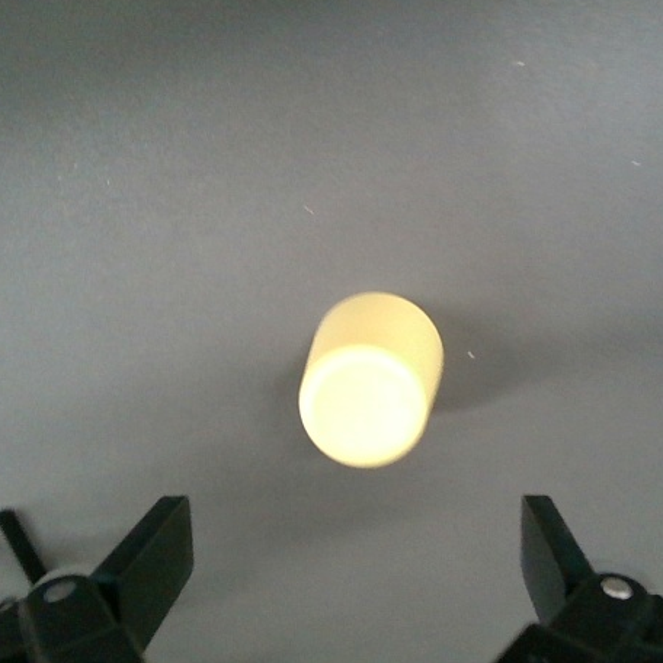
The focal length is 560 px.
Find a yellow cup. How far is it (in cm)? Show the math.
Location: (372, 372)
Opposite edges: (307, 362), (433, 397)
Span in the image = √((433 - 307)² + (397 - 362)²) = 131 px
Real span ≈ 6.0 cm
Distance from the camera = focal length × real span / span in the image = 560 × 6.0 / 131 = 25.6 cm
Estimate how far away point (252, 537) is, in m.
0.357
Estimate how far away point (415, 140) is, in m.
0.302
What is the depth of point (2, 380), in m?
0.342
